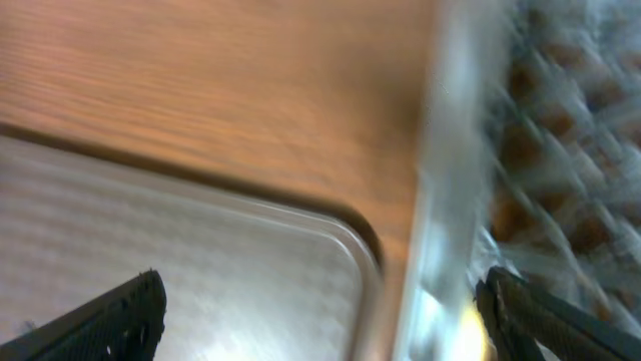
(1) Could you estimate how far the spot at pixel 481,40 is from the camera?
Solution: around 25.1 centimeters
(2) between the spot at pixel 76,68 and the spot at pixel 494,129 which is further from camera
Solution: the spot at pixel 76,68
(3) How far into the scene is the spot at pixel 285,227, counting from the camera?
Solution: around 25.6 centimeters
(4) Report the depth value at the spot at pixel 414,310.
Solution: around 23.7 centimeters
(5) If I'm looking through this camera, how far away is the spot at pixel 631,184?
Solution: around 22.4 centimeters
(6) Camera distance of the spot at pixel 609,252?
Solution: around 21.9 centimeters
